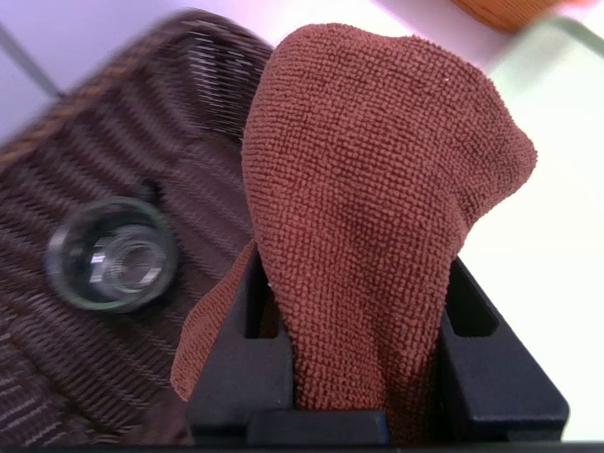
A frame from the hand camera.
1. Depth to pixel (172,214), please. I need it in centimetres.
33.1cm or so.
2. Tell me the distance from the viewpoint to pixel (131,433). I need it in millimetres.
Its depth is about 281mm.
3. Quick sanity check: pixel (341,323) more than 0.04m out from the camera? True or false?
true
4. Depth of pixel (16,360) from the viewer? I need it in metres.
Depth: 0.285m.
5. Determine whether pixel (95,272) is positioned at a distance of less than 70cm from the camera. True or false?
true
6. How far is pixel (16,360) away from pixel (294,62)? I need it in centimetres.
About 30.9cm.
